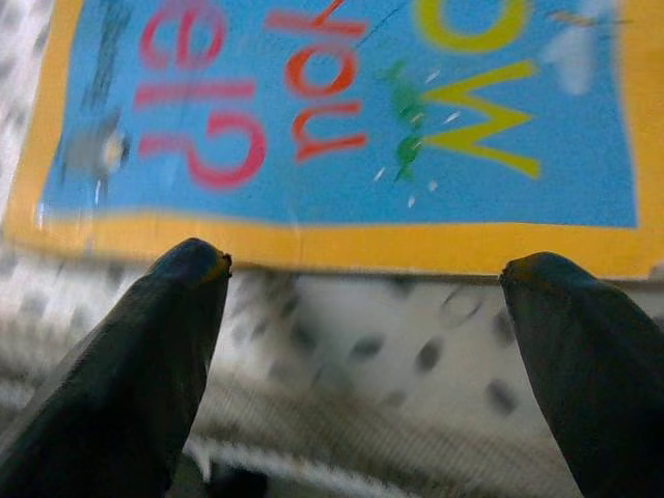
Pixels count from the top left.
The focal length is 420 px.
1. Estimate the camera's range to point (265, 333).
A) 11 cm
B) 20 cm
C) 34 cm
A)
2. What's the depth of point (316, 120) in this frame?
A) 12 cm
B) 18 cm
A)
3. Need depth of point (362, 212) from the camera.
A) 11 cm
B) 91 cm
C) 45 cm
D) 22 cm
A)
